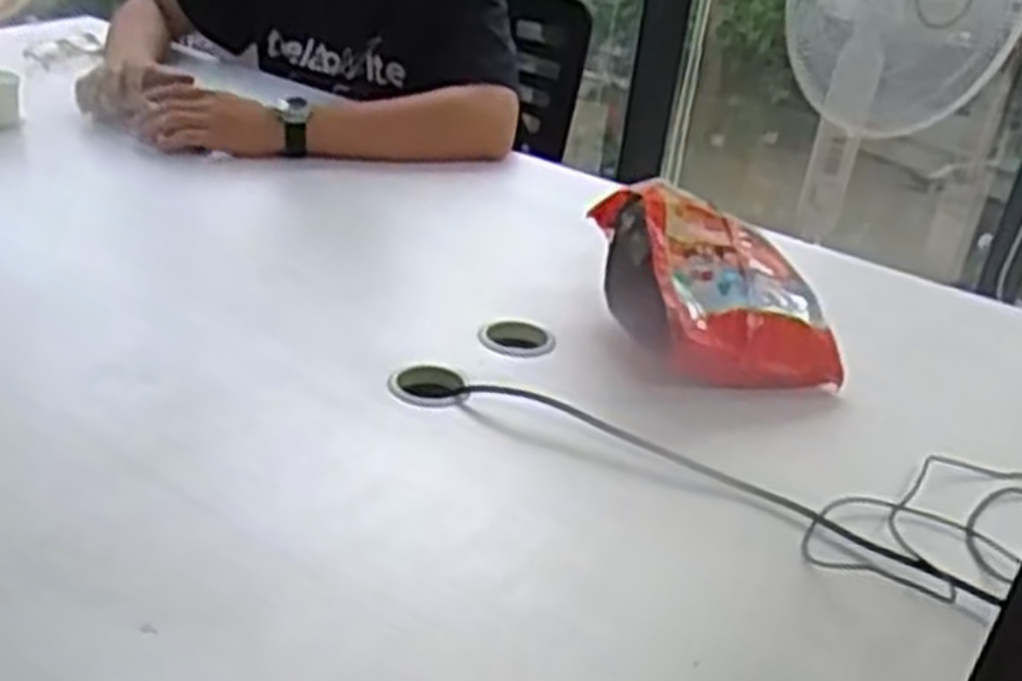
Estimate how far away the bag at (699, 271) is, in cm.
99.0
